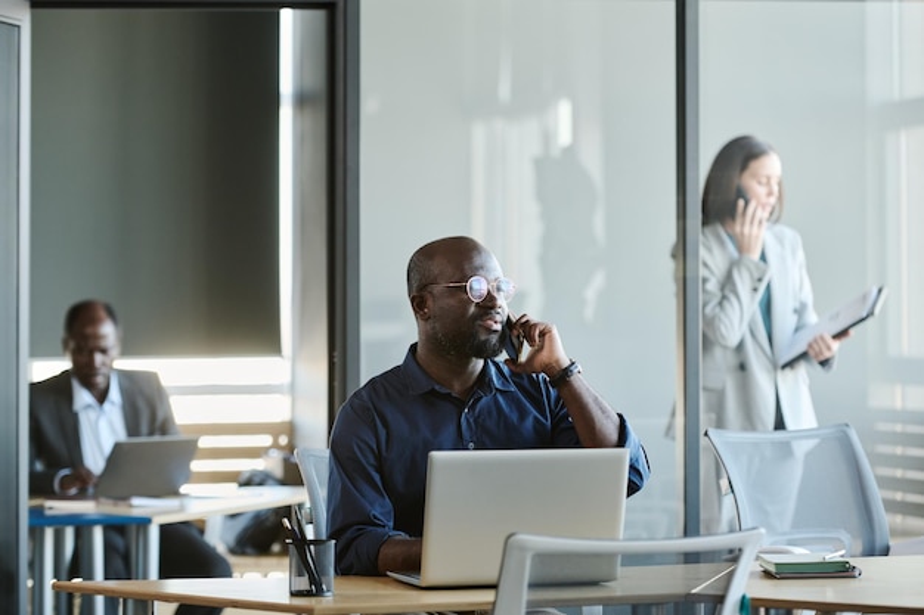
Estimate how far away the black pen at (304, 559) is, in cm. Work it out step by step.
Edge pixels: (289, 518), (322, 595)
Physical size across the line of sight ≈ 15.6 cm
Apparent size = √((322 − 289)² + (595 − 518)²) = 84 px
Focal length ≈ 2340 px
Distance = focal length × physical size ÷ apparent size = 2340 × 15.6 ÷ 84 = 434.6 cm
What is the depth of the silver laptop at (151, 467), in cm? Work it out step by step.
Edge pixels: (96, 479), (190, 473)
Physical size across the line of sight ≈ 32.2 cm
Apparent size = √((190 − 96)² + (479 − 473)²) = 94 px
Distance = focal length × physical size ÷ apparent size = 2340 × 32.2 ÷ 94 = 801.6 cm
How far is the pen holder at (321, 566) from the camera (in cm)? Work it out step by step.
Edge pixels: (311, 539), (311, 595)
Physical size across the line of sight ≈ 10.5 cm
Apparent size = 595 − 539 = 56 px
Distance = focal length × physical size ÷ apparent size = 2340 × 10.5 ÷ 56 = 438.8 cm
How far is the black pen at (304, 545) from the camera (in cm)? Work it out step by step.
Edge pixels: (291, 507), (320, 595)
Physical size across the line of sight ≈ 17.2 cm
Apparent size = √((320 − 291)² + (595 − 507)²) = 93 px
Distance = focal length × physical size ÷ apparent size = 2340 × 17.2 ÷ 93 = 432.8 cm
